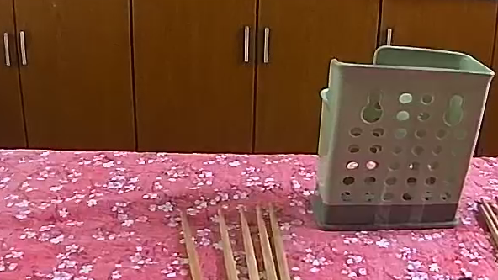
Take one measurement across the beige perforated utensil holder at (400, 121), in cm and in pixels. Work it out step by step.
Actual size ≈ 15.3 cm
Edge pixels: (396, 227), (410, 48)
Apparent size = √((410 - 396)² + (227 - 48)²) = 180 px
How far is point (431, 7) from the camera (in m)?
1.496
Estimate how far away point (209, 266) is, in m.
0.375
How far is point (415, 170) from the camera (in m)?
0.404
